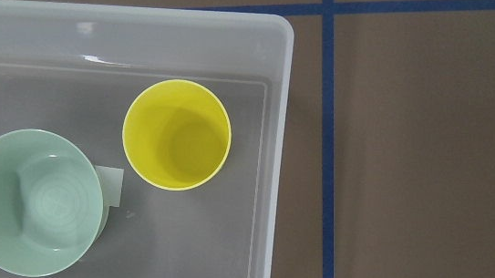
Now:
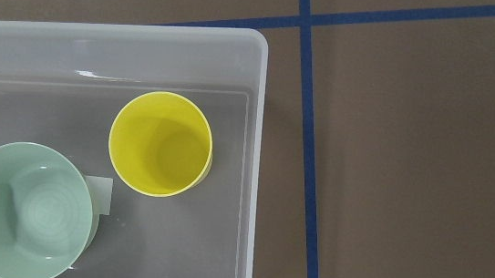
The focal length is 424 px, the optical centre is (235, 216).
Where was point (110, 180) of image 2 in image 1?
[121, 171]
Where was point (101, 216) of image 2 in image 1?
[111, 208]
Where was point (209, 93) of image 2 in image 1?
[225, 82]
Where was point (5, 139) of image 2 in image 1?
[12, 125]
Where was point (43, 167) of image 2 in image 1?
[52, 155]
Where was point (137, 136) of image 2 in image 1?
[151, 126]
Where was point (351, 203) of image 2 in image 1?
[370, 201]
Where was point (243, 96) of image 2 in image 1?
[261, 86]
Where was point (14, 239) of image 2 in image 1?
[20, 229]
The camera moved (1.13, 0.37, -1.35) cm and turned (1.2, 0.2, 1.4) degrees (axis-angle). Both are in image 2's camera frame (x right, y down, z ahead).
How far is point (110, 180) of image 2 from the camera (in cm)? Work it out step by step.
In image 1: (121, 171)
Lens distortion: small
Corrected for the turn = (121, 171) rotated by (-1.2, -0.2, -1.4) degrees = (119, 183)
Disparity in x = 119 - 110 = 9 px, too small to triangulate
Depth: about 39.6 cm
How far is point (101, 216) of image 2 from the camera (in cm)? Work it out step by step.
In image 1: (111, 208)
Lens distortion: small
Corrected for the turn = (111, 208) rotated by (-1.2, -0.2, -1.4) degrees = (109, 220)
Disparity in x = 109 - 101 = 8 px, too small to triangulate
Depth: about 39.7 cm
